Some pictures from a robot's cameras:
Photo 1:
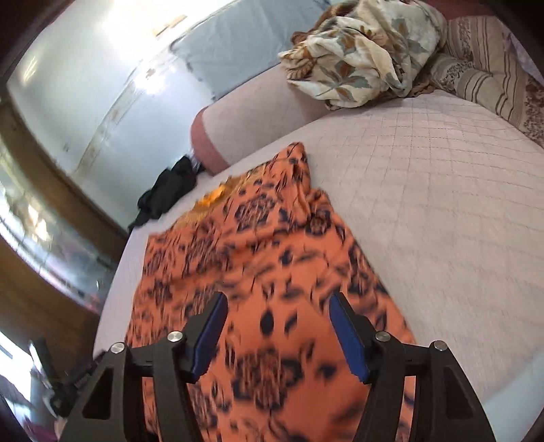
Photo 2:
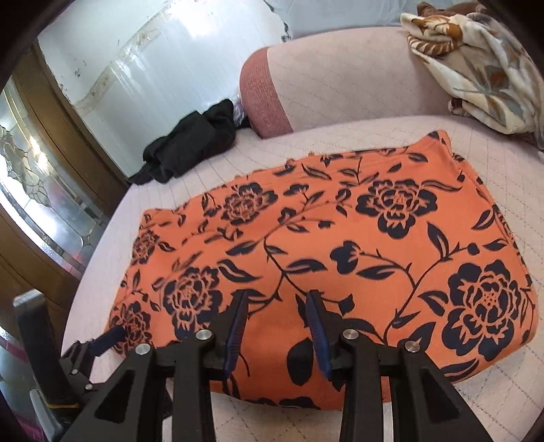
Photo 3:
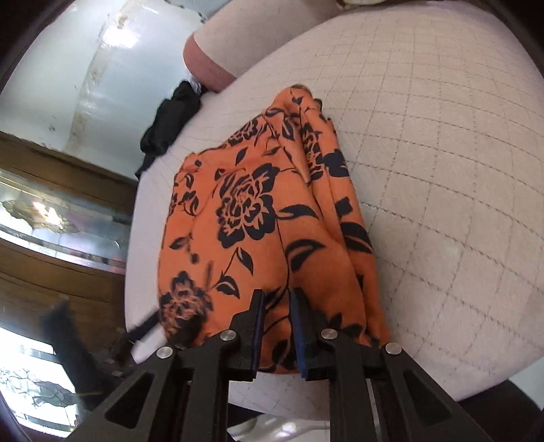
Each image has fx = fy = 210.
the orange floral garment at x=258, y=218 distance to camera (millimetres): 137
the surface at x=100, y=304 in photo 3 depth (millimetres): 703
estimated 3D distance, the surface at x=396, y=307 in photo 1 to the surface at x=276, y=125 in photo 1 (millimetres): 570
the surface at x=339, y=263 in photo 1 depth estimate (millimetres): 200
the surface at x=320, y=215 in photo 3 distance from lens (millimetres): 122
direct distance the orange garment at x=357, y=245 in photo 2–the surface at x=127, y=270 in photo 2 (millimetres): 289
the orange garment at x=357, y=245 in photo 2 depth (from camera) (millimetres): 152
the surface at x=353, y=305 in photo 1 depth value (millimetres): 165
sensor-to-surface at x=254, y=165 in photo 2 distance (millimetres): 344
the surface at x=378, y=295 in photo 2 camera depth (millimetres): 125
